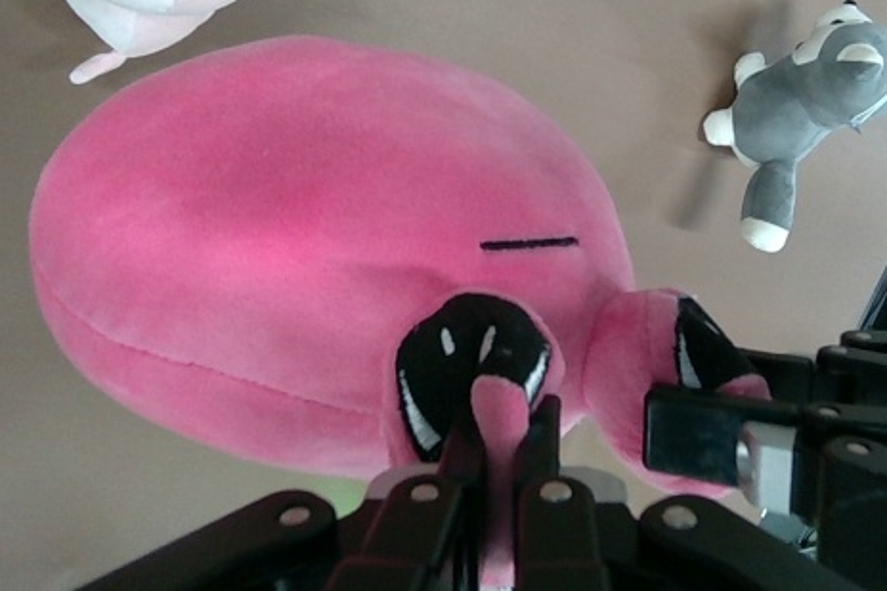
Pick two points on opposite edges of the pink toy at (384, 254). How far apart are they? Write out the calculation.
True size: about 15.9 cm
Edge pixels: (33, 260), (626, 251)
Size in pixels = sqrt((626 - 33)^2 + (260 - 251)^2) = 593 px
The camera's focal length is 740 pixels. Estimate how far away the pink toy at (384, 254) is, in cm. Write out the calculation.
Distance = focal length * true size / size in pixels = 740 * 15.9 / 593 = 19.8 cm
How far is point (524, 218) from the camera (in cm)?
20.8
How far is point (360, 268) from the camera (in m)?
0.195
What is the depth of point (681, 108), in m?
0.788
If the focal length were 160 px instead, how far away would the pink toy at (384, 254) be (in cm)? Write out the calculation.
Distance = focal length * true size / size in pixels = 160 * 15.9 / 593 = 4.3 cm
